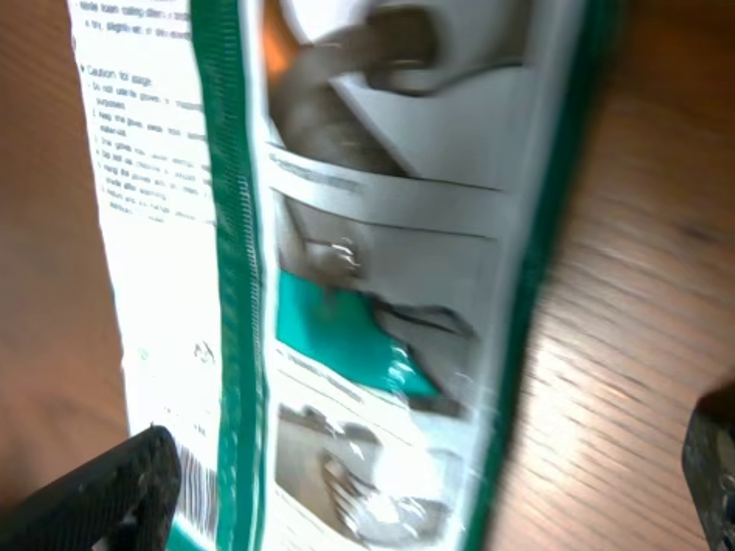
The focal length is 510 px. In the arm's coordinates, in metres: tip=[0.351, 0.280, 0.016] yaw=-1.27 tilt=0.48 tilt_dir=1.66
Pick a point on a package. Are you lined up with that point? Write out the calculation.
Package: at (346, 365)
Spot straight below the gripper: (453, 415)
Offset right in the image ≈ -0.025 m
Offset up in the image ≈ 0.007 m
Image right, in the arm's axes = (cos(yaw), sin(yaw)) = (cos(-1.27), sin(-1.27)) = (0.296, -0.955)
Image up, in the arm's axes = (-sin(yaw), cos(yaw)) = (0.955, 0.296)
Move = offset right × image right + offset up × image up = -0.025 × (0.296, -0.955) + 0.007 × (0.955, 0.296) = (-0.001, 0.026) m
Goal = tip + move = (0.351, 0.280) + (-0.001, 0.026) = (0.350, 0.306) m
Length of the move = √((-0.001)² + 0.026²) = 0.026 m
Lined up (within 0.02 m)? 0.026 ≥ 0.02, so no
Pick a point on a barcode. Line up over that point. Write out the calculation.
Barcode: at (197, 497)
Spot straight below the gripper: (453, 415)
Offset right in the image ≈ -0.093 m
Offset up in the image ≈ -0.062 m
Image right, in the arm's axes = (cos(yaw), sin(yaw)) = (cos(-1.27), sin(-1.27)) = (0.296, -0.955)
Image up, in the arm's axes = (-sin(yaw), cos(yaw)) = (0.955, 0.296)
Move = offset right × image right + offset up × image up = -0.093 × (0.296, -0.955) + (-0.062) × (0.955, 0.296) = (-0.087, 0.070) m
Goal = tip + move = (0.351, 0.280) + (-0.087, 0.070) = (0.264, 0.350) m
Length of the move = √((-0.087)² + 0.070²) = 0.112 m
Lined up before the move (within 0.02 m)? 0.112 ≥ 0.02, so no
